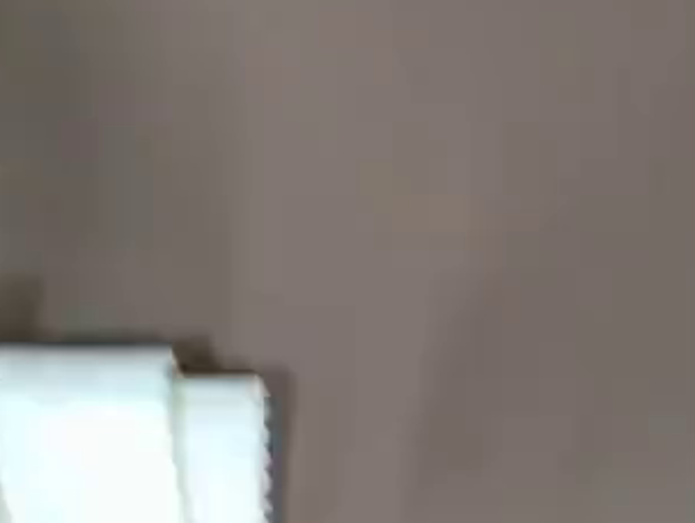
- Is point (33,393) less than 30 cm out from the lens?
- yep
- Is point (682,375) less than 16 cm out from the lens?
- nope
- Is point (492,205) less than 40 cm out from the lens?
- yep
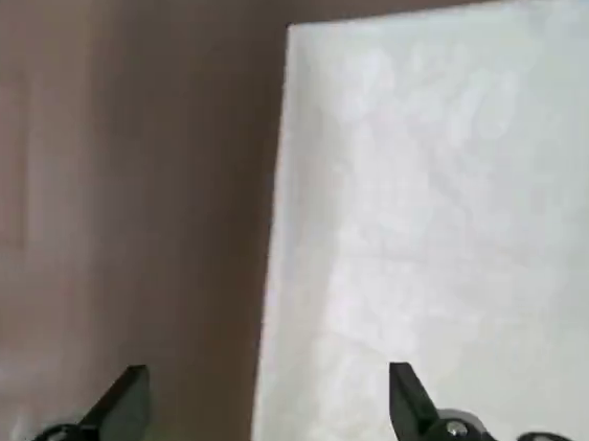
- Is point (533,431) less than 14 cm out from the lens?
- nope
- Is point (199,302) less than 20 cm out from the lens?
- nope
- Is point (486,259) less than 40 cm out from the lens?
- yep
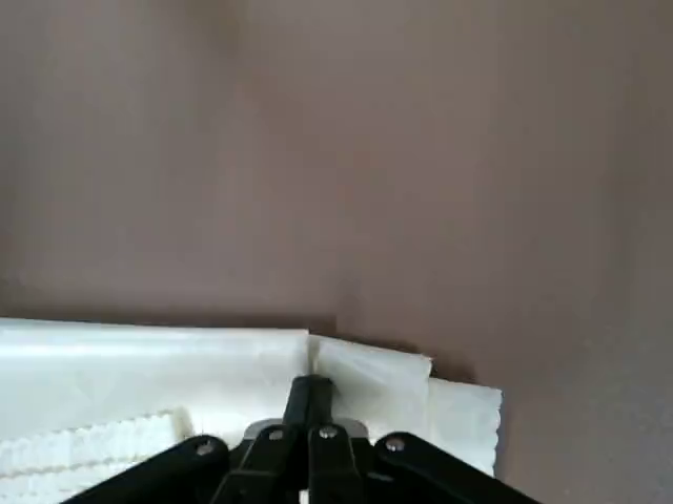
- Is point (641,225) less than 6 cm out from the lens?
- nope
- Is point (576,32) less than 20 cm out from the lens?
- yep
- Is point (543,238) less than 31 cm out from the lens?
- yep
